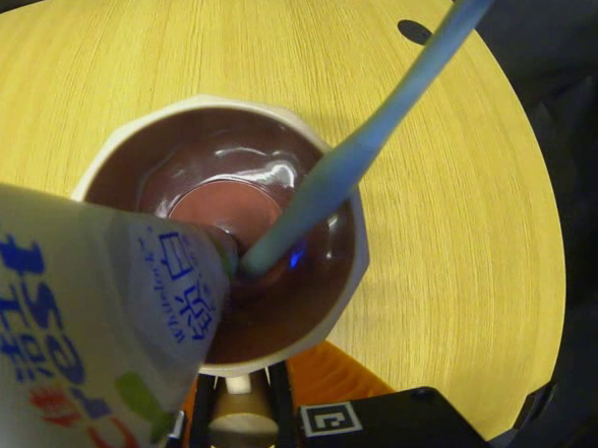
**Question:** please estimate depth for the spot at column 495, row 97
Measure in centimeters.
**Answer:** Roughly 26.4 centimeters.

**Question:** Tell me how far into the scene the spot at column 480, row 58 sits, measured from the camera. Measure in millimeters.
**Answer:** Roughly 279 millimeters.

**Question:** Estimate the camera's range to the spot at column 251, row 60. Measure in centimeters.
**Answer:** Roughly 22.3 centimeters.

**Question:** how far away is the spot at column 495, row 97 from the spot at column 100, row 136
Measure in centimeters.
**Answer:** Roughly 35.9 centimeters.

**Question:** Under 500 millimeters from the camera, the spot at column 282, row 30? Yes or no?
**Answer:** Yes.

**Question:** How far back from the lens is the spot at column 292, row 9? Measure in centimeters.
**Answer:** Roughly 24.9 centimeters.

